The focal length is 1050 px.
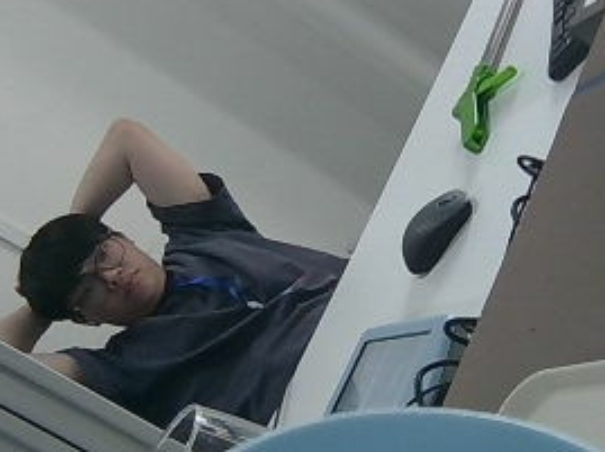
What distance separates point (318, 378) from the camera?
1299 millimetres

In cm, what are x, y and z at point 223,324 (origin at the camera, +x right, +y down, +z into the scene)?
(-13.6, 17.2, 181.9)

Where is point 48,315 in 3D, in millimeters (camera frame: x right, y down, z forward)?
(-466, 166, 1935)

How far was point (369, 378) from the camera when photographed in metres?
1.059

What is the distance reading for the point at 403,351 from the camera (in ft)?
3.345

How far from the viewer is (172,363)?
181.7 cm

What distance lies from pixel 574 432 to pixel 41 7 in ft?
7.970

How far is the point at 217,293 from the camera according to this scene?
6.079ft

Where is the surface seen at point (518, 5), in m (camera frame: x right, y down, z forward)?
(0.292, -0.298, 1.412)

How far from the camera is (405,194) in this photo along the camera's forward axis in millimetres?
1406

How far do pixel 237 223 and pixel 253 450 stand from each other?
183.3cm

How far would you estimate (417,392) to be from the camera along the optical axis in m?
0.768

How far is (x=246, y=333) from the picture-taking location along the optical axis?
179.8 centimetres

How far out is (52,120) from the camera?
2.675 m
